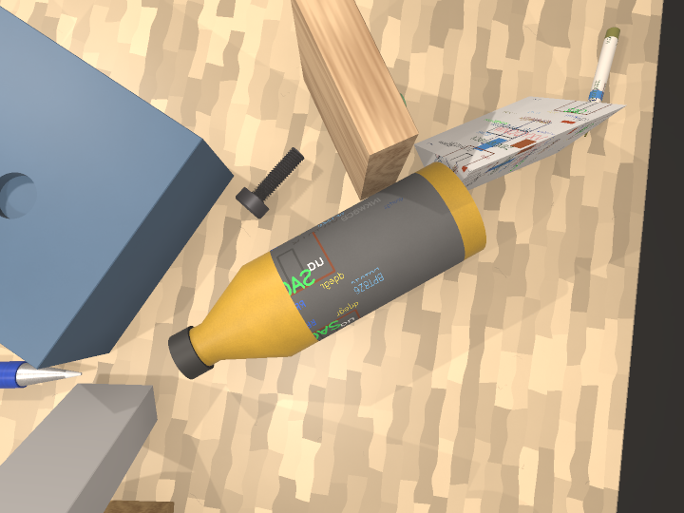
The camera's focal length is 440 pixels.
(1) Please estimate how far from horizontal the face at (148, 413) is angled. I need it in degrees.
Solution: 90°.
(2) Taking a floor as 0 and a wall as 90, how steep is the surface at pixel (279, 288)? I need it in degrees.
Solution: 11°.
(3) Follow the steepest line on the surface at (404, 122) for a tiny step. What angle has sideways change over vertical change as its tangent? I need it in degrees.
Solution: 90°.
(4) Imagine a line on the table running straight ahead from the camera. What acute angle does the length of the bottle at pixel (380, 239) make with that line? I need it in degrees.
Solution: 58°.
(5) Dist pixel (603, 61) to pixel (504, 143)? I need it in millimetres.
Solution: 137 mm.
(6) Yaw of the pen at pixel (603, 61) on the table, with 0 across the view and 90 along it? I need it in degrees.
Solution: 72°.
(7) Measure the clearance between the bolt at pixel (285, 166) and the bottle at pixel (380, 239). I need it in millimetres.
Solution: 30 mm.
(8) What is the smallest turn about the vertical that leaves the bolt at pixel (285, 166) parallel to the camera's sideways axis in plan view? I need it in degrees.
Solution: 49°.
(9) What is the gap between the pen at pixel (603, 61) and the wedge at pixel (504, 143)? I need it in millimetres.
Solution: 21 mm.
